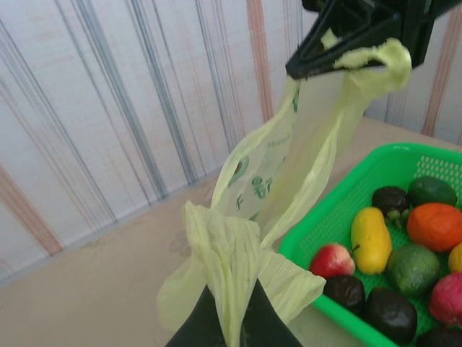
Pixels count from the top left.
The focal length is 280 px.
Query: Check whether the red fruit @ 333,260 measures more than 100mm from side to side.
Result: no
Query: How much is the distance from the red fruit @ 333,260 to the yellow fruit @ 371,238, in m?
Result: It's about 0.072m.
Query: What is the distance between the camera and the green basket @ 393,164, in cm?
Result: It's roughly 52.7cm from the lens.
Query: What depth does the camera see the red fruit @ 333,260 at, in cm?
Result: The camera is 39.5cm from the red fruit @ 333,260.
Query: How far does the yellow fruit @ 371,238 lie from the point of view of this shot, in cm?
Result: The yellow fruit @ 371,238 sits about 41.4cm away.
